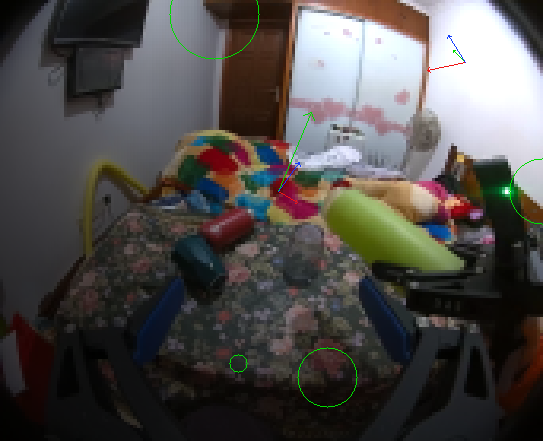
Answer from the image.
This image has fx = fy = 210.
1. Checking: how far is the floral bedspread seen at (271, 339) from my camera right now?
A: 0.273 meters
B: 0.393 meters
A
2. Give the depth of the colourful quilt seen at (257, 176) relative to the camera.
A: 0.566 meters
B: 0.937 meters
B
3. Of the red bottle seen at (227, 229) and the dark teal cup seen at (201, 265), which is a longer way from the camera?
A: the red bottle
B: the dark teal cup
A
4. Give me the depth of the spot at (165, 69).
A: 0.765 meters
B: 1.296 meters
B
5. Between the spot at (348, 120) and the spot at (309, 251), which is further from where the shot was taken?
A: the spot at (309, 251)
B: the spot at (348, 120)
B
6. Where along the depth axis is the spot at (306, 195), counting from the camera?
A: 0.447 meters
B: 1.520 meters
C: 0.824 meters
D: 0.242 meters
C
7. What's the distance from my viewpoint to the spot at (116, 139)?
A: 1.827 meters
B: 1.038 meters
B
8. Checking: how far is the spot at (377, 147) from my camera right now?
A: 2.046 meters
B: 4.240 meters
A
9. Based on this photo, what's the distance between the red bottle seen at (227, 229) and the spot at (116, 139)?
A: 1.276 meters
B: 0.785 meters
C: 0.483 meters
A
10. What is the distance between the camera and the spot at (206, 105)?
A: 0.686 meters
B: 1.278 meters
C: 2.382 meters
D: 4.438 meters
C
